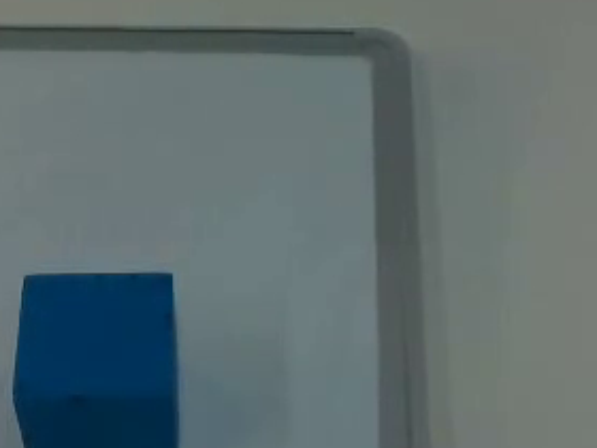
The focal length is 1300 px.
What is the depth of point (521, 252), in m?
0.483
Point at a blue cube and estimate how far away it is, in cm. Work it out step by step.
Position in the image: (99, 331)
Endpoints: (15, 376), (175, 372)
Size in pixels = √((175 - 15)² + (376 - 372)²) = 160 px
True size ≈ 4.9 cm
Distance from the camera = focal length · true size / size in pixels = 1300 · 4.9 / 160 = 39.8 cm
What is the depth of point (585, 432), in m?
0.434
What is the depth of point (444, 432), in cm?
43.7
